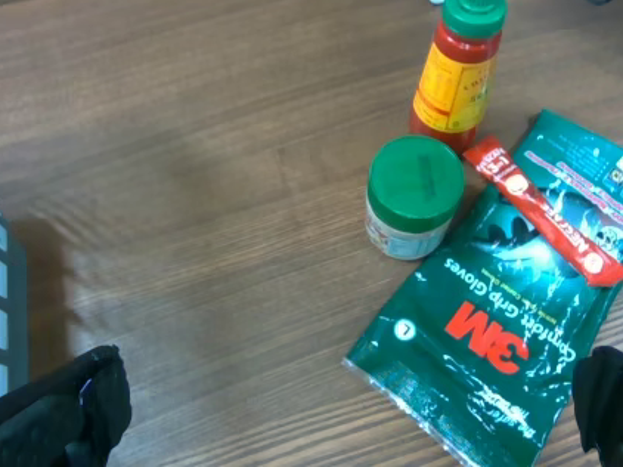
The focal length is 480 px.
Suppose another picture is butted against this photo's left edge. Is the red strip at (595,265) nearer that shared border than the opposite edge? no
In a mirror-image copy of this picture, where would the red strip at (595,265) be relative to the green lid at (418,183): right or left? left
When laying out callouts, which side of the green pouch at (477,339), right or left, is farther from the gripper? right
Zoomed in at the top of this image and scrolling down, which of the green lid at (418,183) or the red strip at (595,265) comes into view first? the green lid
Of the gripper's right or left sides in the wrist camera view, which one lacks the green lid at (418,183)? left
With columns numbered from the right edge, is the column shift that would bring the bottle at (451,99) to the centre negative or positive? positive
